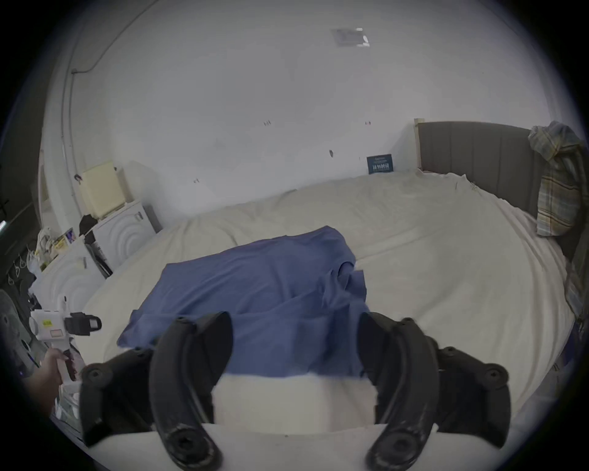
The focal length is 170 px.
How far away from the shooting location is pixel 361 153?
968 millimetres

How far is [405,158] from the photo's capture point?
94.0cm

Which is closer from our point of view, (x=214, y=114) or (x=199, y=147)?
(x=214, y=114)

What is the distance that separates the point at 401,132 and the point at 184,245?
1400mm

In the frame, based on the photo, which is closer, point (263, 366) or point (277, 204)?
point (263, 366)

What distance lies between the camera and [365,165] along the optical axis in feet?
3.290

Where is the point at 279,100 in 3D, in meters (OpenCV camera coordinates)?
(-0.087, -0.815, 0.847)

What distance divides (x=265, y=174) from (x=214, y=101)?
2.062 ft

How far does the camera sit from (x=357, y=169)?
1.022 metres

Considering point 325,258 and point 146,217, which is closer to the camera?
point 325,258

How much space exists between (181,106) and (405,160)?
161.0 cm

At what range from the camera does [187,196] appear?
3.935ft

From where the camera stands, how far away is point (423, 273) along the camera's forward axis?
272 mm

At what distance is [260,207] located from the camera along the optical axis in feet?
2.916

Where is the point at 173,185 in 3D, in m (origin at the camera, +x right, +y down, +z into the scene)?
(-0.981, -0.407, 1.160)

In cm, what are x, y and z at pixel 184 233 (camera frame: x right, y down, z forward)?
(-62.7, -1.1, 86.7)

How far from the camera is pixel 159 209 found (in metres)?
1.281

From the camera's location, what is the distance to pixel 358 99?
802 millimetres

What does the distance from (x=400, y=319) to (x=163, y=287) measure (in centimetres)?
63.1

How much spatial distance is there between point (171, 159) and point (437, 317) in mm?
1625

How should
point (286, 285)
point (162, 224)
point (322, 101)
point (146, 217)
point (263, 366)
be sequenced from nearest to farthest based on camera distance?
1. point (263, 366)
2. point (286, 285)
3. point (322, 101)
4. point (146, 217)
5. point (162, 224)

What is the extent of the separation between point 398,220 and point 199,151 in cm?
125.3

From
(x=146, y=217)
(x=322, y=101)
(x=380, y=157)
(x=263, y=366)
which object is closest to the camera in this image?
(x=263, y=366)
